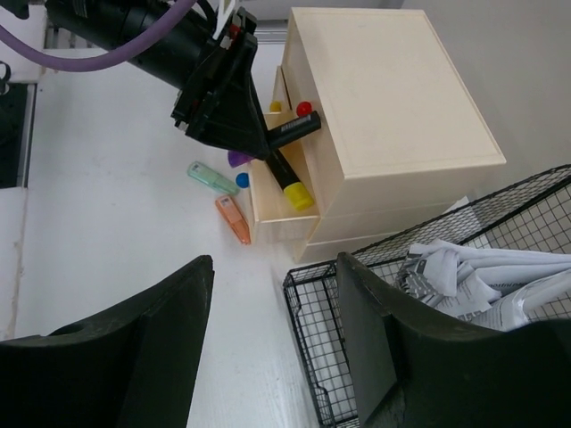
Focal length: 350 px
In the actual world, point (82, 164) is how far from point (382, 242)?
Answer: About 45.3 centimetres.
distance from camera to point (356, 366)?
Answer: About 10.8 centimetres.
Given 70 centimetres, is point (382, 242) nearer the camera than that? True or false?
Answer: True.
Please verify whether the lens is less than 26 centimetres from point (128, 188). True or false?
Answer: False.
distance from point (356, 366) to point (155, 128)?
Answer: About 56.3 centimetres.
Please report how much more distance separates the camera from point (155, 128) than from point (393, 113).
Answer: About 23.6 centimetres.
